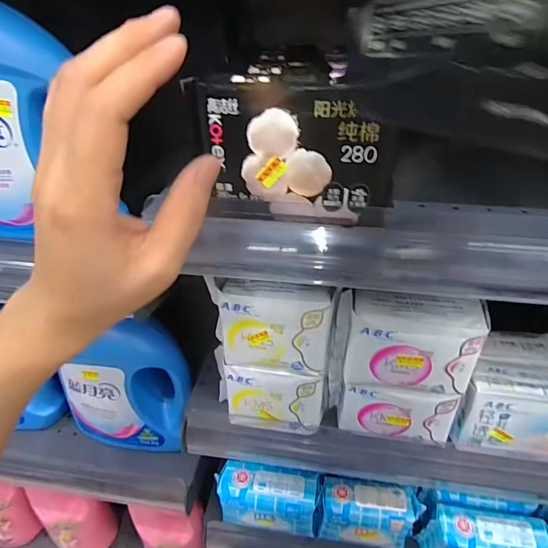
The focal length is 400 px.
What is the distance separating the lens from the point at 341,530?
504mm

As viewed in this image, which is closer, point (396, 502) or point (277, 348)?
point (277, 348)

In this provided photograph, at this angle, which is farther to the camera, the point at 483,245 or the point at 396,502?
the point at 396,502

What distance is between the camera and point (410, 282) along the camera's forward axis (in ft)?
1.114

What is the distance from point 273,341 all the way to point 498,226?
198mm

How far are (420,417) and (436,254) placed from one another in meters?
0.160

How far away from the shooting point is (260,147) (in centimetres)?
25.1

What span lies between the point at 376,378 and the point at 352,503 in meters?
0.239

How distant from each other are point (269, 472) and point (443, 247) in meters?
0.378

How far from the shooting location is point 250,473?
1.711ft

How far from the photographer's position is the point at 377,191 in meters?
0.259

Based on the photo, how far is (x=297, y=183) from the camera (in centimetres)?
26.2

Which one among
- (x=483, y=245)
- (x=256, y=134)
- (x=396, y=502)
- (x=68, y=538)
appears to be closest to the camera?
(x=256, y=134)

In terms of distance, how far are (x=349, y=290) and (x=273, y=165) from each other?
0.142 m

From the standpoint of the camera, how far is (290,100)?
23.4 centimetres

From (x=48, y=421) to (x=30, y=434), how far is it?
0.028 metres

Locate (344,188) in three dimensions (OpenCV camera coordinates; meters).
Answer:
(0.046, -0.056, 0.261)

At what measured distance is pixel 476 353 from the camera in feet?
1.039

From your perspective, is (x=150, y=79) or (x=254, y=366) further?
(x=254, y=366)

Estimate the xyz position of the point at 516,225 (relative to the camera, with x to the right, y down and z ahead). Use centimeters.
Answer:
(17.4, -3.5, 28.4)

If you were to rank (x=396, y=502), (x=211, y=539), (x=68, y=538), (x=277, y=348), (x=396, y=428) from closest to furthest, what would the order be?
(x=277, y=348)
(x=396, y=428)
(x=396, y=502)
(x=211, y=539)
(x=68, y=538)

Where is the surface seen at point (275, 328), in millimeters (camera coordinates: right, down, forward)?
(2, 47, 339)

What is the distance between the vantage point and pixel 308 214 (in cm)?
27.6
